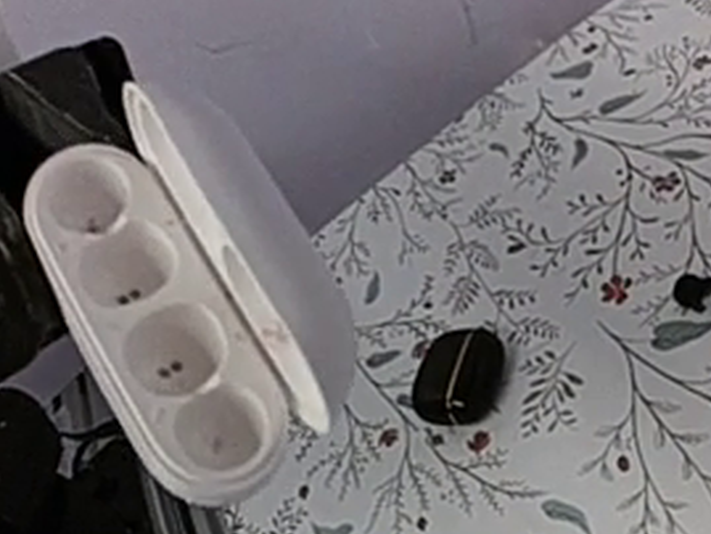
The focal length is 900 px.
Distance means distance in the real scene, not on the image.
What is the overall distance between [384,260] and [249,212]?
17.40 inches

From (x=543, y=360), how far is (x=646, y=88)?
207mm

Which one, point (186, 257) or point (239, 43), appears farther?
point (239, 43)

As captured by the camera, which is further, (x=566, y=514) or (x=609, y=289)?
(x=609, y=289)

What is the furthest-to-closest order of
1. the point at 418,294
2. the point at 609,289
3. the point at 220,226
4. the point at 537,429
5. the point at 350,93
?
the point at 350,93 > the point at 418,294 > the point at 609,289 > the point at 537,429 > the point at 220,226

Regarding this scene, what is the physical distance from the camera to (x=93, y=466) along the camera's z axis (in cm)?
60.1

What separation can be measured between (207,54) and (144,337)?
525mm

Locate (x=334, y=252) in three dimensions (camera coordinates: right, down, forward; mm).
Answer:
(-14, -10, 614)

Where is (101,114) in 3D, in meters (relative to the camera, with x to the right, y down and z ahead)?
(-0.054, -0.032, 0.183)

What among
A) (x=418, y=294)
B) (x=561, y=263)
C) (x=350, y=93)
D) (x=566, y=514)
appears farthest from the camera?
(x=350, y=93)

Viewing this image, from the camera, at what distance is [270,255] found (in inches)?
5.17

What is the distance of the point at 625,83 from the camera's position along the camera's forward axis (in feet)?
1.831

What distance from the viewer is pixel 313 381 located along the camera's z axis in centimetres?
12.6

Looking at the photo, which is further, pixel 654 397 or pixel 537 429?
pixel 537 429

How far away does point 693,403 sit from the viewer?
1.232 feet

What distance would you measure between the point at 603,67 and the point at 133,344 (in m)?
0.507

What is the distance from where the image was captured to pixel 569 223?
50.0 centimetres

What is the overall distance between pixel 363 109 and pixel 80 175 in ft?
1.825

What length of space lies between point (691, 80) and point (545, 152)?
0.102 meters

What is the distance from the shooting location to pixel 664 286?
0.429 meters

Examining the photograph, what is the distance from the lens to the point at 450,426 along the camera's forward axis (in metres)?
0.450

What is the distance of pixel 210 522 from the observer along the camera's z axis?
50.9 centimetres

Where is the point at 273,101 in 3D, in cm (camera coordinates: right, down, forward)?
(-6.2, -12.3, 66.6)
